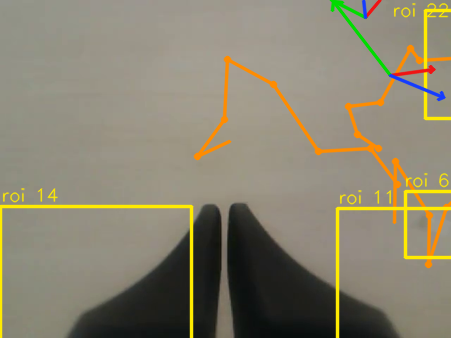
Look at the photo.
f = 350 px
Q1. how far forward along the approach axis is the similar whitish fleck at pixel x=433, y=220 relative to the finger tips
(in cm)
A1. 16.1 centimetres.

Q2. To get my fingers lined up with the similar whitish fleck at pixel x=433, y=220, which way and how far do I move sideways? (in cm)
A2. Right 17.8 centimetres.

